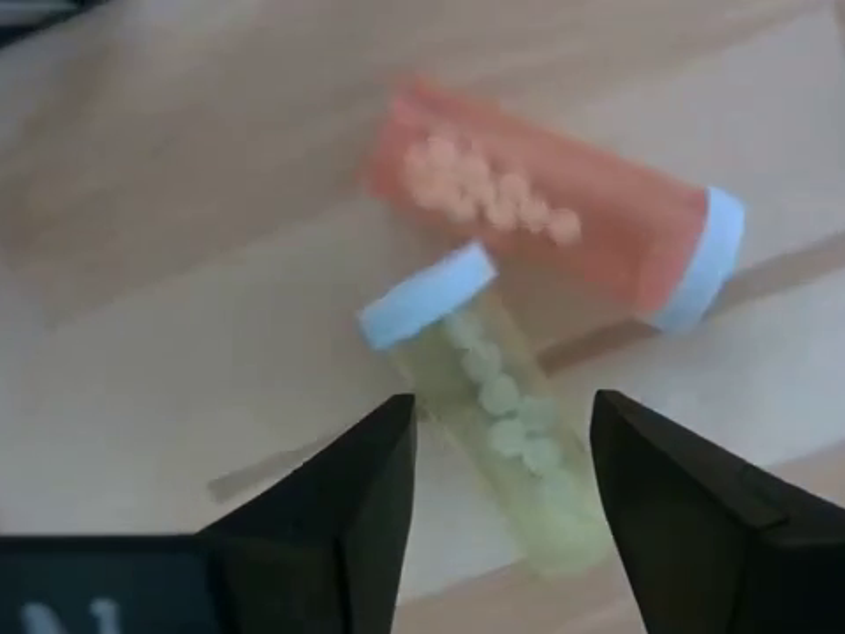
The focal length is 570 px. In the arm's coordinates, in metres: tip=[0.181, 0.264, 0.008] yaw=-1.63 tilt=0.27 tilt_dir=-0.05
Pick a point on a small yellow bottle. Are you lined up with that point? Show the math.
Small yellow bottle: at (437, 323)
Going straight down, the gripper lands at: (504, 410)
Offset right in the picture ≈ -0.013 m
Offset up in the picture ≈ 0.017 m
Picture right, in the arm's axes = (cos(yaw), sin(yaw)) = (cos(-1.63), sin(-1.63)) = (-0.059, -0.998)
Picture up, in the arm's axes = (-sin(yaw), cos(yaw)) = (0.998, -0.059)
Move = offset right * picture right + offset up * picture up = -0.013 * (-0.059, -0.998) + 0.017 * (0.998, -0.059) = (0.018, 0.012) m
Target = tip + move = (0.181, 0.264) + (0.018, 0.012) = (0.199, 0.276) m
Distance to move = sqrt(0.018^2 + 0.012^2) = 0.022 m
Lined up (within 0.02 m)? 0.022 >= 0.02, so no
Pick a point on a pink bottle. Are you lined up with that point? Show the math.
Pink bottle: at (500, 182)
Going straight down, the gripper lands at: (504, 410)
Offset right in the picture ≈ -0.002 m
Offset up in the picture ≈ 0.044 m
Picture right, in the arm's axes = (cos(yaw), sin(yaw)) = (cos(-1.63), sin(-1.63)) = (-0.059, -0.998)
Picture up, in the arm's axes = (-sin(yaw), cos(yaw)) = (0.998, -0.059)
Move = offset right * picture right + offset up * picture up = -0.002 * (-0.059, -0.998) + 0.044 * (0.998, -0.059) = (0.044, -0.001) m
Target = tip + move = (0.181, 0.264) + (0.044, -0.001) = (0.225, 0.263) m
Distance to move = sqrt(0.044^2 + (-0.001)^2) = 0.044 m
Lined up (within 0.02 m)? 0.044 >= 0.02, so no
